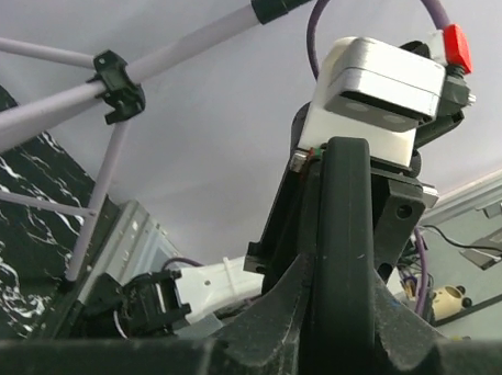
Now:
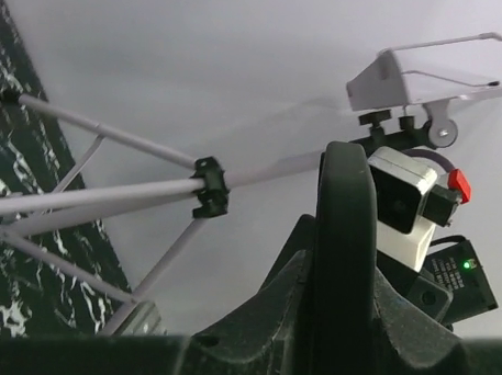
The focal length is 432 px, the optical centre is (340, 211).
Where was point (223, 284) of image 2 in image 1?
[196, 170]
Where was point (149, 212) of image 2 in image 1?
[95, 114]
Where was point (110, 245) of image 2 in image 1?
[68, 156]
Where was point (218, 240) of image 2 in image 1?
[175, 128]
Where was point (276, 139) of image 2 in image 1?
[199, 4]
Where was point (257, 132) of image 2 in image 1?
out of view
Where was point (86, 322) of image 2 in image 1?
[66, 236]
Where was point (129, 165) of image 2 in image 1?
[53, 68]
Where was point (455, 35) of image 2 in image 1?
out of view
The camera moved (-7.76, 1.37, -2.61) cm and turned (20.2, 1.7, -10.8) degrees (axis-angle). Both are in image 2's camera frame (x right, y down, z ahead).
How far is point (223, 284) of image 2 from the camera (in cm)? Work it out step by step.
In image 1: (196, 170)
Lens distortion: small
With the camera's turn undone = (196, 170) rotated by (-20.2, -1.7, 10.8) degrees = (175, 295)
Disparity in x = 175 - 223 = -48 px
Pixels from centre = 175 - 340 = -165 px
Depth = (focal length * move right - pixels from centre * move ahead) / disparity = (432 * (-7.76) - (-165) * (-2.61)) / (-48) = (-3352.32 - 430.65) / (-48) = -3782.97 / (-48) = 78.8 cm
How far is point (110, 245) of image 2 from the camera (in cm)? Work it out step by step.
In image 1: (68, 156)
Lens distortion: small
With the camera's turn undone = (68, 156) rotated by (-20.2, -1.7, 10.8) degrees = (52, 257)
Disparity in x = 52 - 110 = -58 px
Pixels from centre = 52 - 340 = -288 px
Depth = (focal length * move right - pixels from centre * move ahead) / disparity = (432 * (-7.76) - (-288) * (-2.61)) / (-58) = (-3352.32 - 751.68) / (-58) = -4104 / (-58) = 70.8 cm
